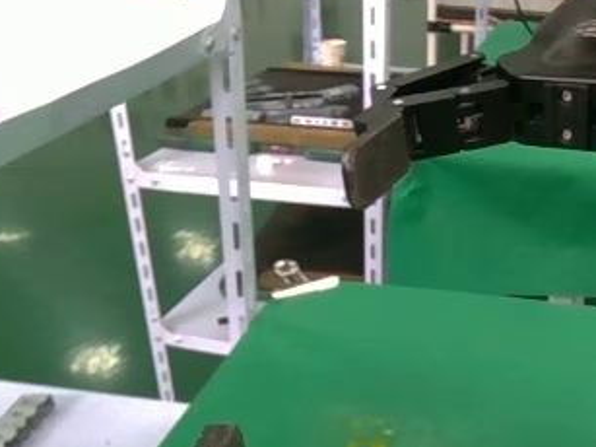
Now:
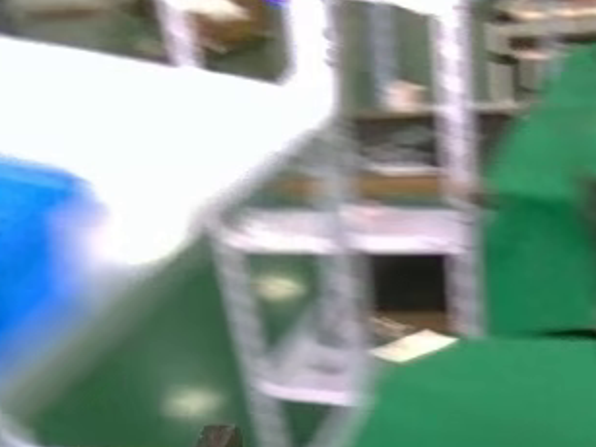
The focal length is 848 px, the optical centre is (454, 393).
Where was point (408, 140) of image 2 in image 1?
[328, 95]
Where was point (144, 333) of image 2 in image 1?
[44, 275]
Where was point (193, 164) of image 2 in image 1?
[72, 56]
